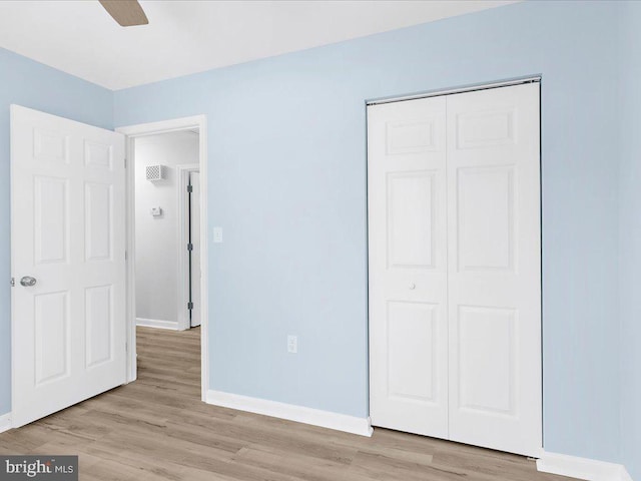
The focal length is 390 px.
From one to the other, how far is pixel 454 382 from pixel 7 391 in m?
2.84

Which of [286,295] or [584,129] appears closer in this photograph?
[584,129]

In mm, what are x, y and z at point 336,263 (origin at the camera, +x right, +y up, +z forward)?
(102, -148, 2592)

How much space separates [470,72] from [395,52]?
477 mm

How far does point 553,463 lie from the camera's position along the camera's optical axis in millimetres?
2076

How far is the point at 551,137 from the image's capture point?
81.7 inches

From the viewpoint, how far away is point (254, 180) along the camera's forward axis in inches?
111

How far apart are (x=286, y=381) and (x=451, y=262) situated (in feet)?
4.50

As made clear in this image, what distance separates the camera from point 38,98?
279cm

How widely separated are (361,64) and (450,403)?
84.8 inches

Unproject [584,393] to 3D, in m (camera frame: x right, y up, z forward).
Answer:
(1.35, -0.78, 2.03)

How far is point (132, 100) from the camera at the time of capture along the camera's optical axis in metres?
3.29

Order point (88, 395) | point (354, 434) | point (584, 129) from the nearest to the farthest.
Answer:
point (584, 129)
point (354, 434)
point (88, 395)

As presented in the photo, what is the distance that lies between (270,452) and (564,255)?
1.95 m

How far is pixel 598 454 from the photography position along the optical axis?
6.58 ft

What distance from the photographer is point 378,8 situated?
7.20 ft

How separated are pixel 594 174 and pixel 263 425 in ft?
7.99

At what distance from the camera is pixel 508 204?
7.22 feet

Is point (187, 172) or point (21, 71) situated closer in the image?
point (21, 71)

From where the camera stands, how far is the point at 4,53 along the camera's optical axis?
8.47 ft

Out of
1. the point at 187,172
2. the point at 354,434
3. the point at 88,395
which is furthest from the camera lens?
the point at 187,172

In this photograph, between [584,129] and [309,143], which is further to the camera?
[309,143]

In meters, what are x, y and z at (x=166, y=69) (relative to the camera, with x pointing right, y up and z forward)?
(-1.15, 1.28, 2.95)
